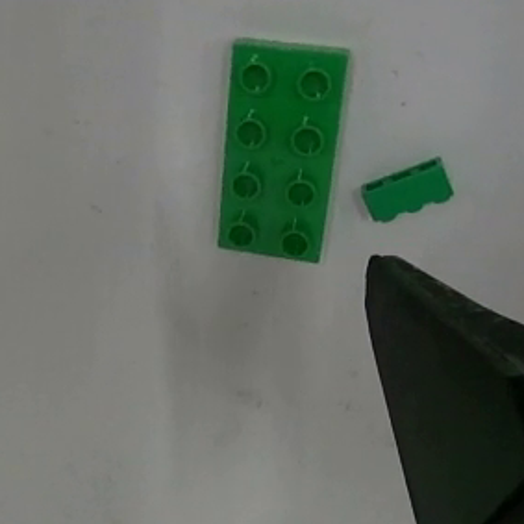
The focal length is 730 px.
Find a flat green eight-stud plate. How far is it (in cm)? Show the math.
Location: (289, 149)
Endpoints: (267, 253), (291, 45)
Span in the image = sqrt((291 - 267)**2 + (253 - 45)**2) = 209 px
Actual span ~ 6.2 cm
Depth = focal length * actual span / span in the image = 730 * 6.2 / 209 = 21.7 cm
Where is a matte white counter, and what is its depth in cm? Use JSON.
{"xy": [52, 19], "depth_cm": 21.6}
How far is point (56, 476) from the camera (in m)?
0.289
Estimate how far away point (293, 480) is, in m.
0.261
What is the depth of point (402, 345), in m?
0.123
